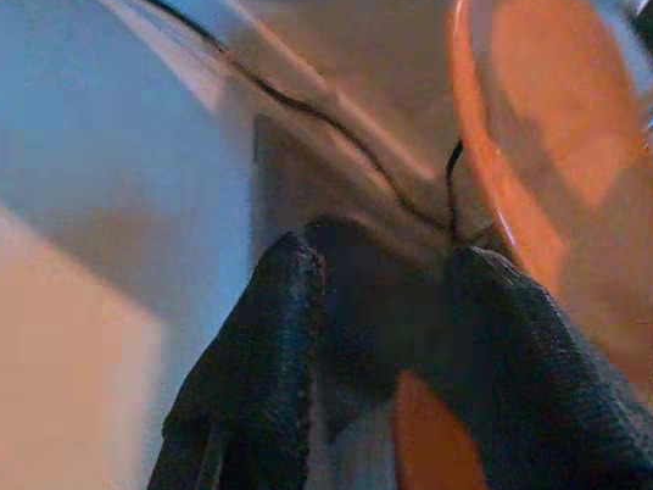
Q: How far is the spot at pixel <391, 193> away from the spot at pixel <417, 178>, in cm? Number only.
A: 3.2
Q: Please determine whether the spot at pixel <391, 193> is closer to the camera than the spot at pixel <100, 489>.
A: No.
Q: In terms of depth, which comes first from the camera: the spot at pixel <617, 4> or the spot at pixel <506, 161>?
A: spot at pixel <506, 161>
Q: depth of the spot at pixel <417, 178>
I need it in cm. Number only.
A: 46.7
